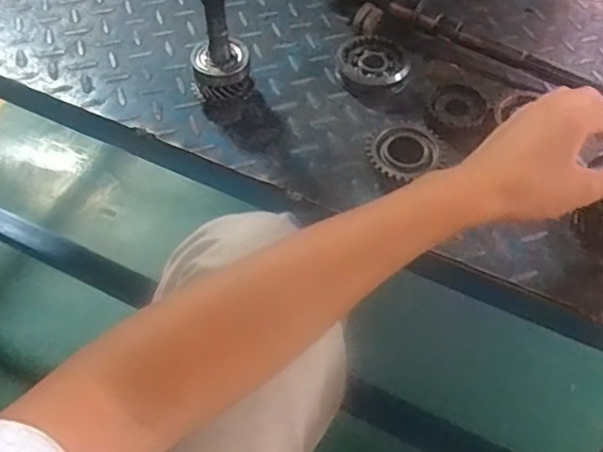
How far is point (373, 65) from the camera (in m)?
0.598
